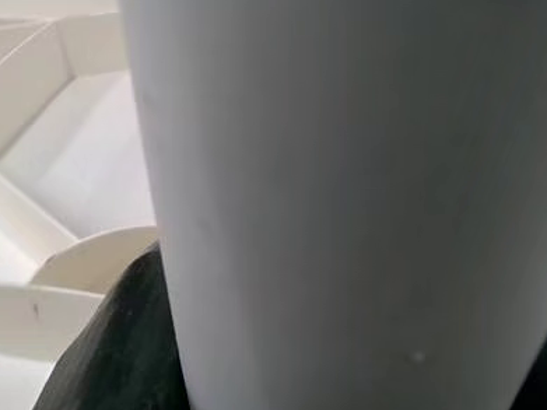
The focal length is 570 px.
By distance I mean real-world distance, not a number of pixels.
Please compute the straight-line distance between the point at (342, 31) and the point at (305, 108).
That's roughly 0.3 inches.
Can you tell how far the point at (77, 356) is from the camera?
Depth: 2.4 inches.
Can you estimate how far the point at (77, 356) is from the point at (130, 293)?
0.4 inches or so.
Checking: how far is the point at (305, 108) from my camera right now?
It's 1.9 inches away.
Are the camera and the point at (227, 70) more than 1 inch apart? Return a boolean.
True
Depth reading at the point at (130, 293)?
About 2.6 inches from the camera.
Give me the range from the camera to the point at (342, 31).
The camera is 1.7 inches from the point at (342, 31).
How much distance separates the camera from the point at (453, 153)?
The camera is 1.9 inches from the point at (453, 153).
